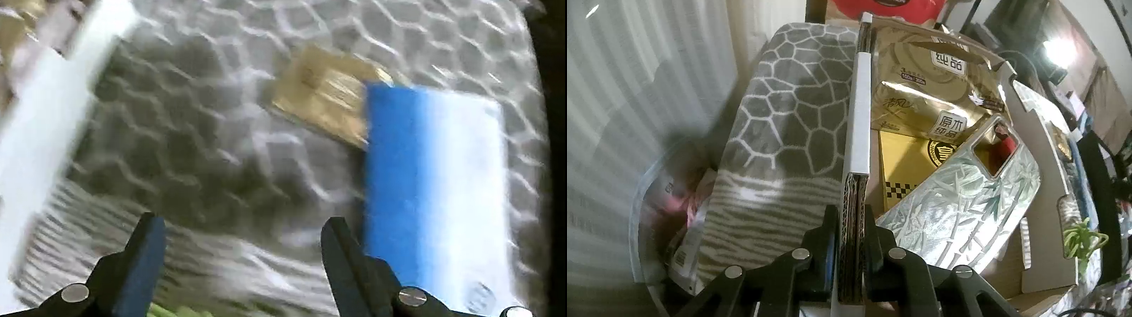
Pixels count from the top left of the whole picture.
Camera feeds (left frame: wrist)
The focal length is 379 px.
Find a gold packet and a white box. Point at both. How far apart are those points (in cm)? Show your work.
Gold packet: pixel (323, 91), depth ≈ 22.0 cm
White box: pixel (56, 85), depth ≈ 22.0 cm
Offset in the image plane ≈ 16.7 cm
Depth offset = 22.0 - 22.0 = 0.0 cm
Distance = sqrt(offset in the image plane^2 + depth offset^2) = sqrt(16.7^2 + 0.0^2) = 16.7 cm
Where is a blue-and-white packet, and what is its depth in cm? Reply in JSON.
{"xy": [431, 183], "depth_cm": 18.8}
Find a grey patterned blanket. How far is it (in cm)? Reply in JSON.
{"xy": [253, 97], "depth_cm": 25.3}
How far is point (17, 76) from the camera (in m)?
0.23
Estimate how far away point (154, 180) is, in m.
0.23
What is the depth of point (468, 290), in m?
0.17
